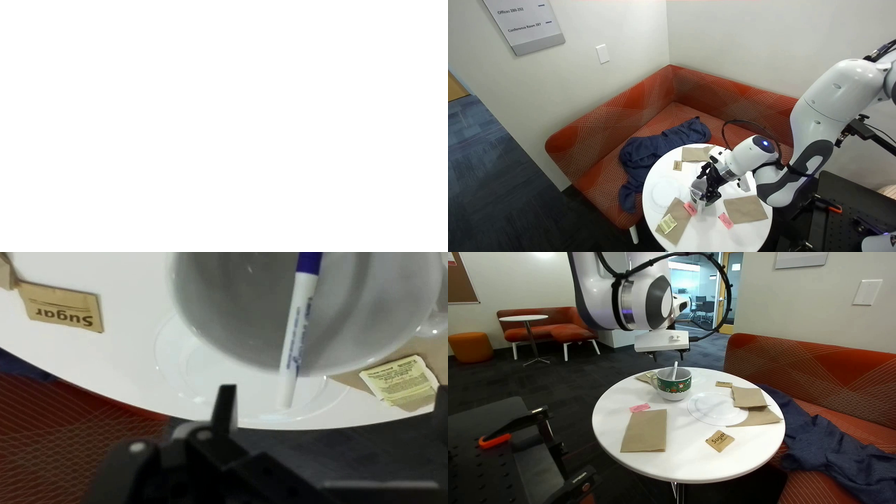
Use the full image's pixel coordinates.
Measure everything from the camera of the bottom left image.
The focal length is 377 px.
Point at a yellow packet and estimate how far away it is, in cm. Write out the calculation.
Pixel: (401, 381)
Endpoints: (372, 391), (432, 372)
Apparent size = sqrt((432 - 372)^2 + (391 - 372)^2) = 63 px
Actual size: about 5.6 cm
Distance = focal length * actual size / apparent size = 377 * 5.6 / 63 = 33.5 cm
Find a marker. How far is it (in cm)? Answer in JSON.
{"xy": [308, 281], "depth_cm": 18.8}
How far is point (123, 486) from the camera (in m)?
0.09
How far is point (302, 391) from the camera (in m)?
0.37
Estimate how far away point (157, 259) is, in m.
0.27
